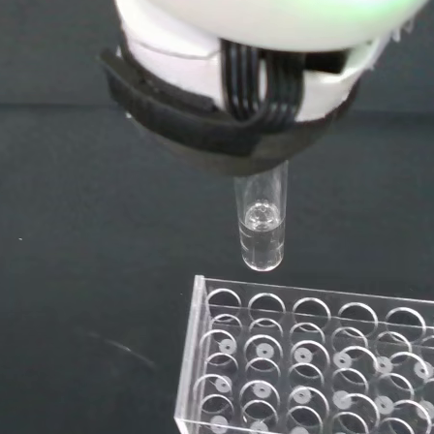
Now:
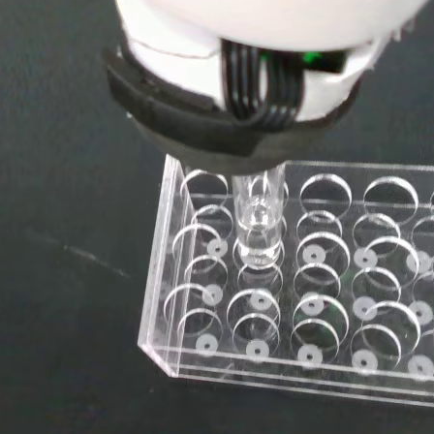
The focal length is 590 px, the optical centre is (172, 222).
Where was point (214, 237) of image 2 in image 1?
[227, 338]
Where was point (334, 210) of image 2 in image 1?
[318, 323]
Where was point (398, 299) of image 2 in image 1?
[366, 392]
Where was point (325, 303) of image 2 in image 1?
[311, 394]
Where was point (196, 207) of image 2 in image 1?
[213, 315]
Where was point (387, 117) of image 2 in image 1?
[357, 253]
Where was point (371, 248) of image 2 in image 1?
[346, 353]
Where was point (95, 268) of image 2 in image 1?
[134, 359]
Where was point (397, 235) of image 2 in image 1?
[364, 344]
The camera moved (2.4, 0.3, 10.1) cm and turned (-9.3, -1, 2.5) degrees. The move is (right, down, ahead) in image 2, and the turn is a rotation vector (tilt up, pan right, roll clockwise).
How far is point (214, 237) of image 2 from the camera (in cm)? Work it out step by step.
In image 1: (227, 338)
Lens distortion: small
With the camera's turn undone = (227, 338) rotated by (9.3, 1, -2.5) degrees = (239, 238)
Disparity in x = 239 − 214 = 25 px
Pixels from centre = 239 − 172 = 67 px
Depth = (focal length × move right − pixels from centre × move ahead) ÷ disparity = (590 × 2.4 − 67 × 10.1) ÷ 25 = (1416 − 676.7) ÷ 25 = 739.3 ÷ 25 = 29.6 cm
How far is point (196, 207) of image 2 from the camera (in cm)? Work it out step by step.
In image 1: (213, 315)
Lens distortion: small
With the camera's turn undone = (213, 315) rotated by (9.3, 1, -2.5) degrees = (225, 216)
Disparity in x = 225 − 196 = 29 px
Pixels from centre = 225 − 172 = 53 px
Depth = (focal length × move right − pixels from centre × move ahead) ÷ disparity = (590 × 2.4 − 53 × 10.1) ÷ 29 = (1416 − 535.3) ÷ 29 = 880.7 ÷ 29 = 30.4 cm
